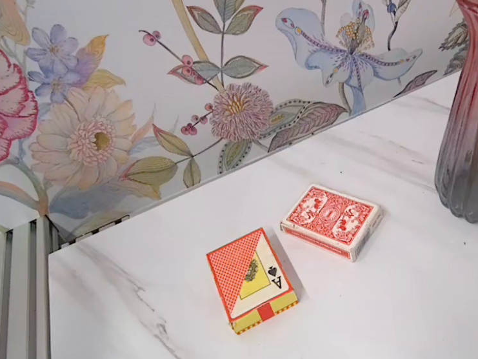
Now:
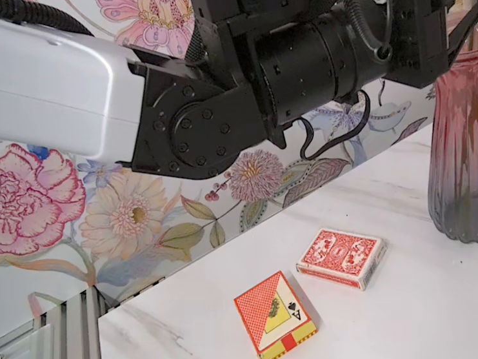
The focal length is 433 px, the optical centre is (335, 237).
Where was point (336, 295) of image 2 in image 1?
[323, 264]
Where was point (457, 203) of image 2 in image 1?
[469, 176]
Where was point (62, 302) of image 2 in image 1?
[7, 230]
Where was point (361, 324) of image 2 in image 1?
[348, 300]
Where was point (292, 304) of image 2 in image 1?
[273, 269]
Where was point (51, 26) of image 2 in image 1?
moved
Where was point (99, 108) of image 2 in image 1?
moved
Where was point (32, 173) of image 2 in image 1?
out of view
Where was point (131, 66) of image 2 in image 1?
moved
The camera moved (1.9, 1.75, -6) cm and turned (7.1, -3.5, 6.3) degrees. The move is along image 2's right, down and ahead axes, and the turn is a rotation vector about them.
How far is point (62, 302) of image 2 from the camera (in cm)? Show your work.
In image 1: (7, 230)
Lens distortion: small
Without the rotation = (7, 230) rotated by (-7.1, 3.5, -6.3) degrees = (48, 316)
Shift in x = 48 - 62 = -14 px
Pixels from centre = 48 - 335 = -287 px
Depth = (focal length * move right - pixels from centre * move ahead) / shift = (433 * 1.9 - (-287) * (-6)) / (-14) = (822.7 - 1722) / (-14) = -899.3 / (-14) = 64.2 cm
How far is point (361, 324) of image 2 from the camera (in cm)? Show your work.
In image 1: (348, 300)
Lens distortion: small, but non-square pixels can throw off triangulation
Depth ~ 47.2 cm
